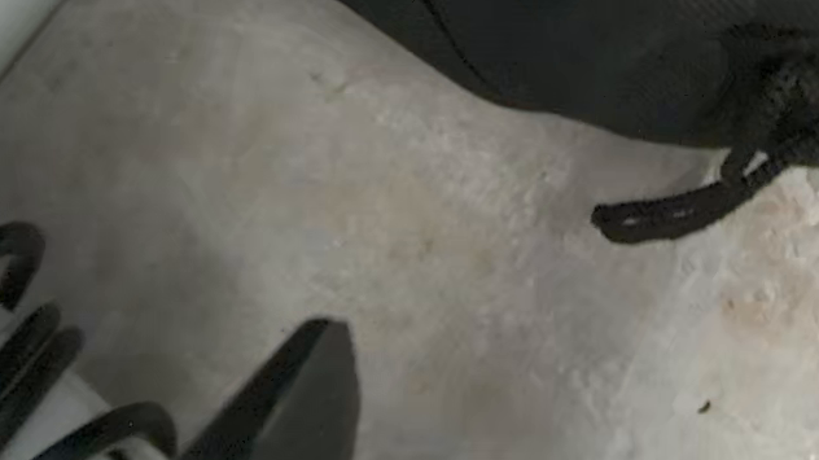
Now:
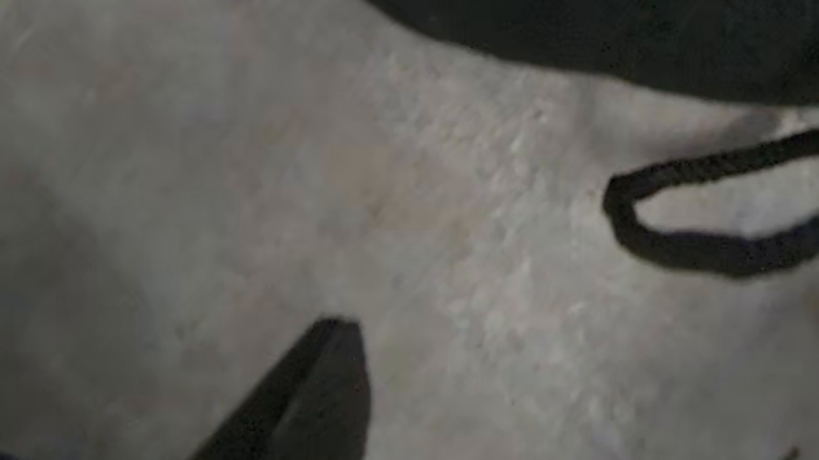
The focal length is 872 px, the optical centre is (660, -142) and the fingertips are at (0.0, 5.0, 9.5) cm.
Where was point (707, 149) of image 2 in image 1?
[655, 196]
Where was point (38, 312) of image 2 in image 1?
[177, 319]
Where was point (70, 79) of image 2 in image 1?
[211, 150]
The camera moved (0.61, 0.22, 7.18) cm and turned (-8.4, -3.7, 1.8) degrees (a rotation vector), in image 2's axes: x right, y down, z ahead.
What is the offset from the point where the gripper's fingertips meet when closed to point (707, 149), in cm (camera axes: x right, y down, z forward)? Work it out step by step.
In image 1: (655, 196)
Lens distortion: small, but non-square pixels can throw off triangulation
Estimated depth ≈ 12.1 cm
Right of the camera ≈ 0.7 cm
Down from the camera ≈ 3.8 cm
Offset = (right, down, depth) - fingertips = (0.7, 3.8, 12.1) - (0.0, 5.0, 9.5) = (0.7, -1.2, 2.6) cm
Would closing now pinch that exact spot? no
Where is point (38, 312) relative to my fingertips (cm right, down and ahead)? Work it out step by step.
In image 1: (177, 319)
Lens distortion: small
Corrected for the turn = (177, 319) rotated by (8.4, 3.7, -1.8) degrees = (287, 167)
Shift in x = 287 - 38 = 249 px
Pixels from centre = 287 - 660 = -373 px
Depth = (focal length · move right - pixels from centre · move ahead) / shift = (872 · 0.61 - (-373) · 7.18) / 249 = (531.92 - (-2678.14)) / 249 = 3210.06 / 249 = 12.9 cm
Right of the camera ≈ -9.2 cm
Down from the camera ≈ 6.3 cm
Offset = (right, down, depth) - fingertips = (-9.2, 6.3, 12.9) - (0.0, 5.0, 9.5) = (-9.2, 1.3, 3.4) cm
Would closing now pinch that exact spot? no
